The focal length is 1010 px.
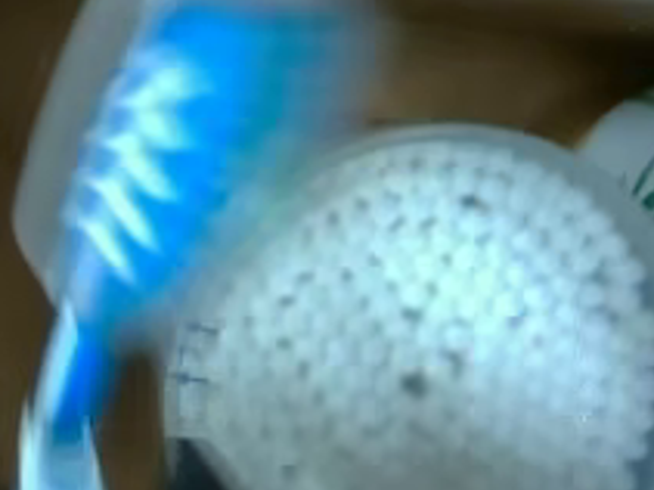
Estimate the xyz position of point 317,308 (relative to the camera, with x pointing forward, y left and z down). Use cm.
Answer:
(15.3, 0.2, 0.9)

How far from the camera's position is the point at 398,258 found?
0.509 feet

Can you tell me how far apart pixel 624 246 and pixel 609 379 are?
2.0cm

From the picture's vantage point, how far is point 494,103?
0.237 m

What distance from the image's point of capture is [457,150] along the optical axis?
15.8 cm

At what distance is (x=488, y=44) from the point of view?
23.2cm

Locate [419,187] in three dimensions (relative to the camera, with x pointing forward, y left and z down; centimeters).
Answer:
(15.6, -1.3, -0.9)

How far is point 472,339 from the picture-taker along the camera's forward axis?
0.521ft

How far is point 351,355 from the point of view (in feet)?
0.508

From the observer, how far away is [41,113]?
210mm

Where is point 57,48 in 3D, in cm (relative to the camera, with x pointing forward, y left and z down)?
(20.8, 5.7, -4.2)

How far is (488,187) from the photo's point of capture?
159 mm

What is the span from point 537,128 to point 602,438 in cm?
9.3

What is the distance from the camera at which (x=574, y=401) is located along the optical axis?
0.163 metres
